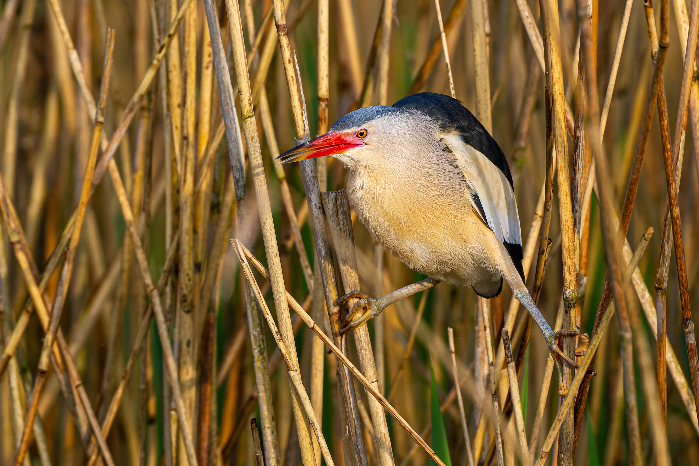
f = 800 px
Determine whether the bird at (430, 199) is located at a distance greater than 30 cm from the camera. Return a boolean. true
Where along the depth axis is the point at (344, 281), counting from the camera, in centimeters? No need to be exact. 54 cm
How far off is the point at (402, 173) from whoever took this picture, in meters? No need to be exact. 0.60 m
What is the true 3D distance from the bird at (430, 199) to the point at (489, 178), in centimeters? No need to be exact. 6 cm
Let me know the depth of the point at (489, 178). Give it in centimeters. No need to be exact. 63 cm
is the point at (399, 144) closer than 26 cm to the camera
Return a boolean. false
